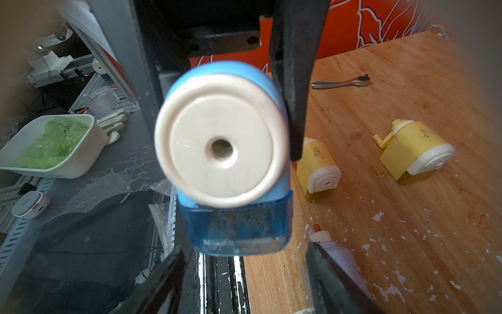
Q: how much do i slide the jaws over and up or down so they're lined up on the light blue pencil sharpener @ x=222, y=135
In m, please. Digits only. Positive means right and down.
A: (-0.008, -0.066)
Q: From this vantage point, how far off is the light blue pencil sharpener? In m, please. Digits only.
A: 0.059
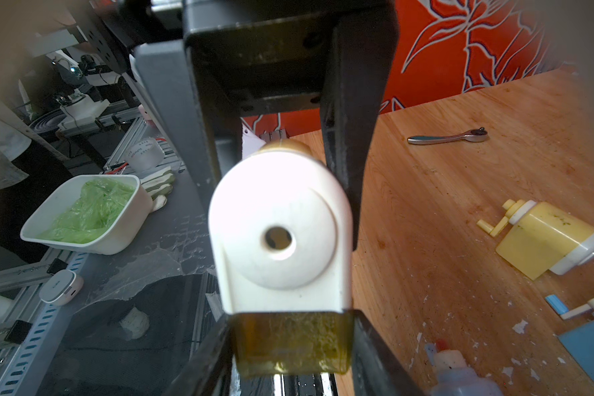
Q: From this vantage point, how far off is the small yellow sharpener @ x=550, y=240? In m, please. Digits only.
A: 0.259
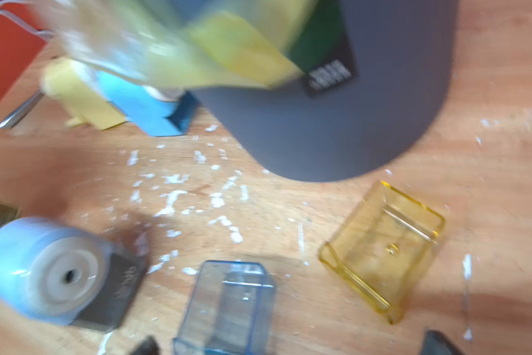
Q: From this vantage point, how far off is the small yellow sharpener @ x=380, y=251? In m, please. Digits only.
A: 0.204
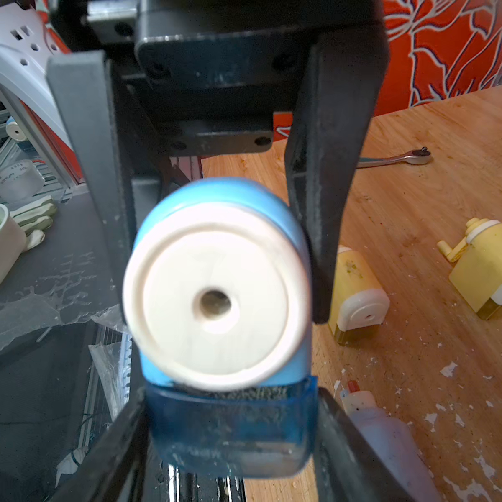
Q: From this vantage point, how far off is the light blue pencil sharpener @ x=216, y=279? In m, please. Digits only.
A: 0.068
